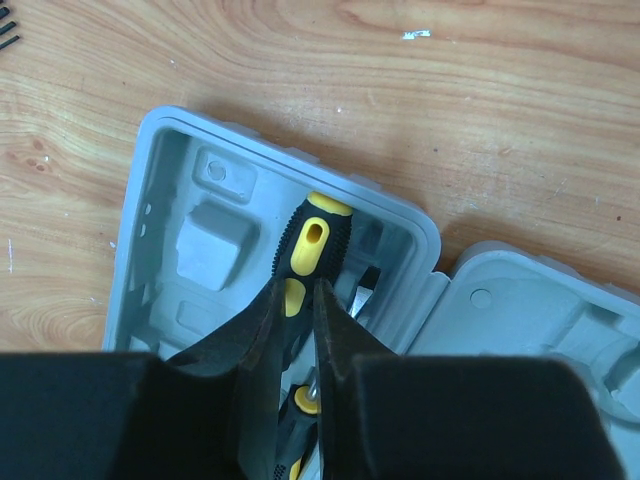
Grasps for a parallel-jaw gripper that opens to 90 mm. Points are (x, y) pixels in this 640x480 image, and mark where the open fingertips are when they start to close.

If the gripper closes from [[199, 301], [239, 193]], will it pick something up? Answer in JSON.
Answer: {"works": true}

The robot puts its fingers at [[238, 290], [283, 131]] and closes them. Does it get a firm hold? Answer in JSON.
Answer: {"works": false, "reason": "slips"}

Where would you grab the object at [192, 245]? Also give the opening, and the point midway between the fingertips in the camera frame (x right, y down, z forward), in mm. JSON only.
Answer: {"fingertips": [[192, 289], [235, 201]], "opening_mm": 50, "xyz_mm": [-47, 5, 173]}

